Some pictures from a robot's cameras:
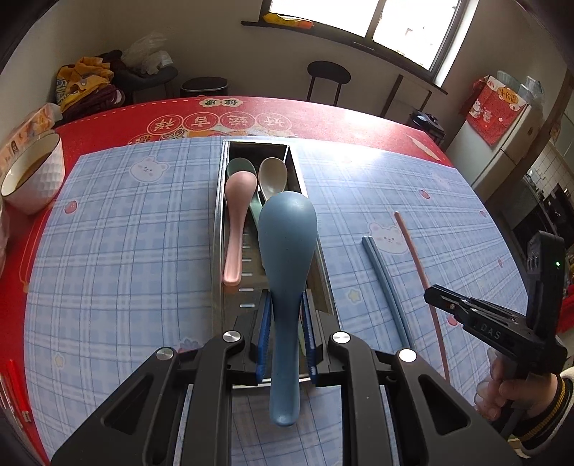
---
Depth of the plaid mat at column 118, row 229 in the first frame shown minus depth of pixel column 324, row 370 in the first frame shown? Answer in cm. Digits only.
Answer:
13.9
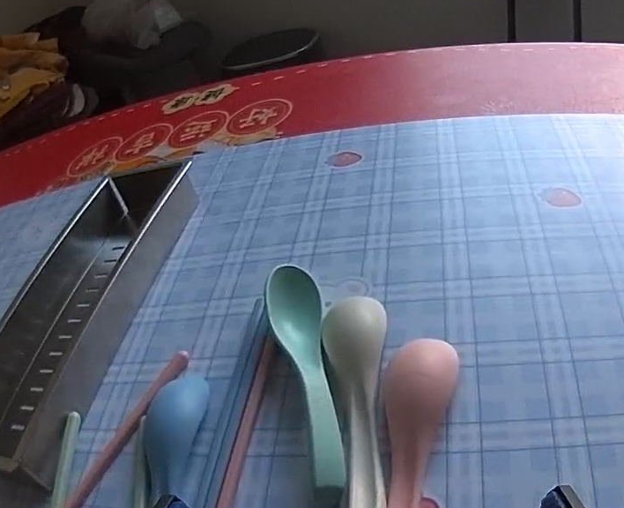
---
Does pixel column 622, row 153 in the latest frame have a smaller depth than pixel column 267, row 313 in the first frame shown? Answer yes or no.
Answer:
No.
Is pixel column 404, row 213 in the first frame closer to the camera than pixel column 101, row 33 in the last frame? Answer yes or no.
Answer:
Yes.
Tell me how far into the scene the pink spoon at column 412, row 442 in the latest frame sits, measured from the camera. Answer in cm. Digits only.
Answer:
23.3
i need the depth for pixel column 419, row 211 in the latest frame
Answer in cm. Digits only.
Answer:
38.1
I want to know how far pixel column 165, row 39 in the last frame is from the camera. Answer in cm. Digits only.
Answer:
116.8
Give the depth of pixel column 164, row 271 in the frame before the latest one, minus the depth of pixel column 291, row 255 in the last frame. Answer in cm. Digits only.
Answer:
-18.1
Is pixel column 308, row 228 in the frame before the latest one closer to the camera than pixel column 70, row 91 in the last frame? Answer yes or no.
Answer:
Yes.
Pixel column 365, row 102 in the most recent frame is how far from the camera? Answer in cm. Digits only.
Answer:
54.2
